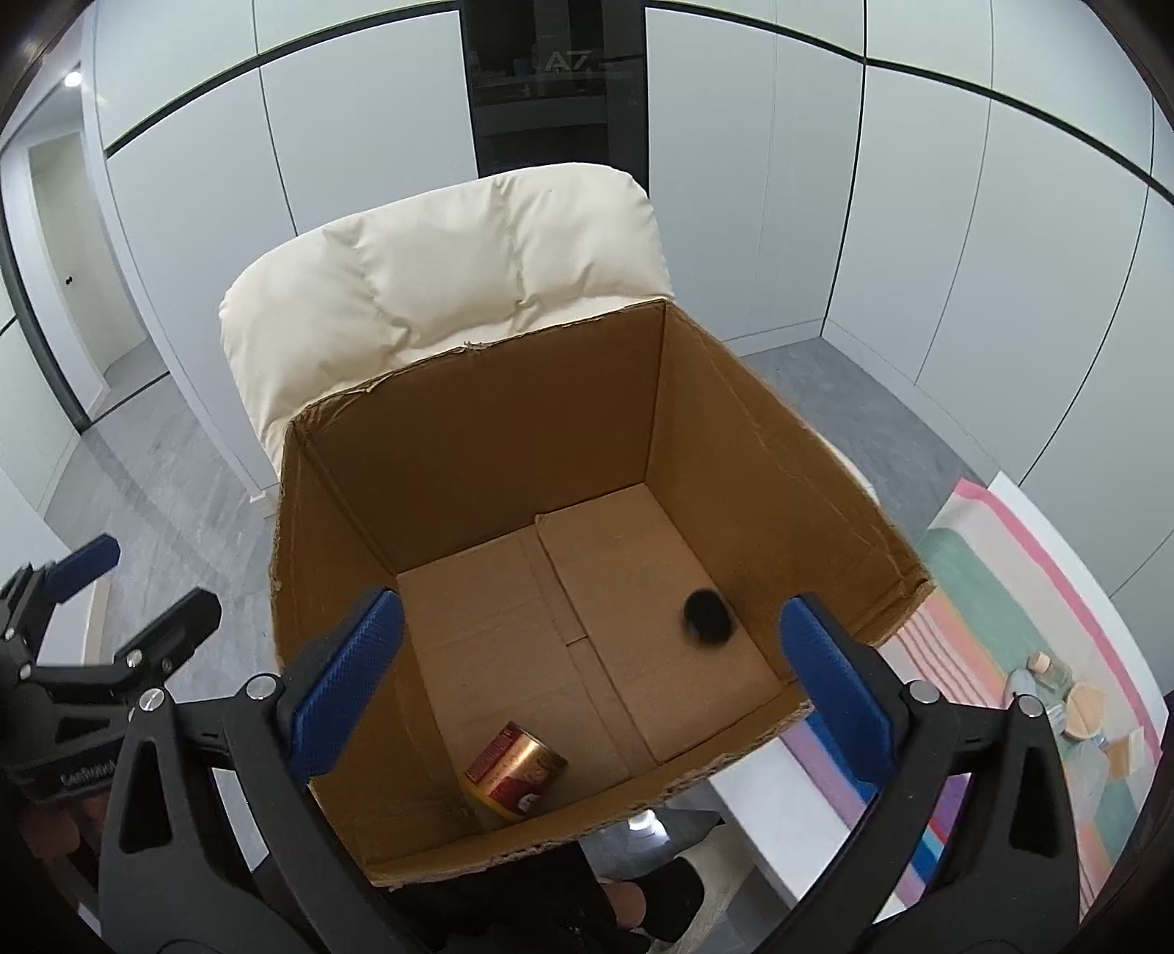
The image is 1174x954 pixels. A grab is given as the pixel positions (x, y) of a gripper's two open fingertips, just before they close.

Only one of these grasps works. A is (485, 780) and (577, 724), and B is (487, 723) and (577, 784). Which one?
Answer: B

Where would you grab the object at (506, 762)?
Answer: [[484, 728], [552, 818]]

